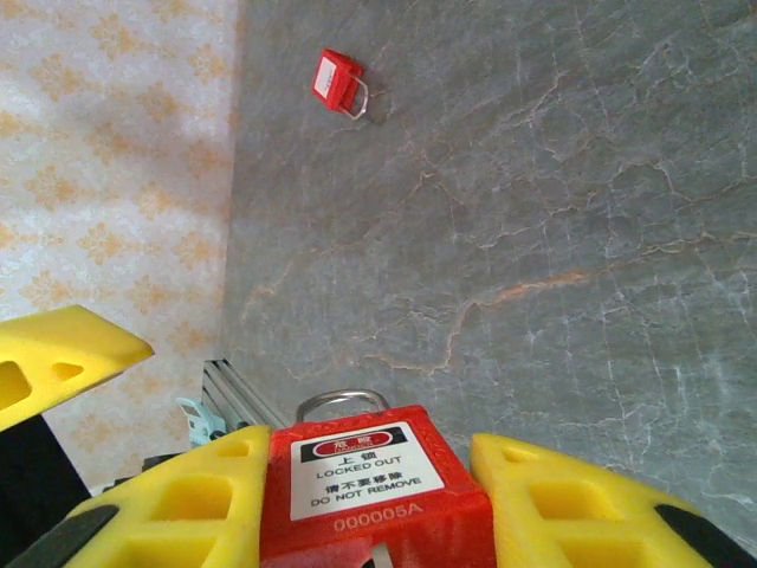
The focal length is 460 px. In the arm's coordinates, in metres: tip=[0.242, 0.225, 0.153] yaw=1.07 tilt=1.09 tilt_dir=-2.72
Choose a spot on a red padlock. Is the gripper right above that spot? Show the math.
Red padlock: pixel (379, 479)
Spot straight below the gripper: (385, 454)
Error right in the picture ~ 0.009 m
Error up in the picture ~ -0.002 m
Picture right, in the arm's axes = (cos(yaw), sin(yaw)) = (cos(1.07), sin(1.07)) = (0.480, 0.877)
Picture up, in the arm's axes = (-sin(yaw), cos(yaw)) = (-0.877, 0.480)
Move = error right * picture right + error up * picture up = 0.009 * (0.480, 0.877) + (-0.002) * (-0.877, 0.480) = (0.006, 0.007) m
Goal = tip + move = (0.242, 0.225) + (0.006, 0.007) = (0.248, 0.232) m
Distance to move = sqrt(0.006**2 + 0.007**2) = 0.009 m
Lined up (within 0.02 m)? 0.009 < 0.02, so yes
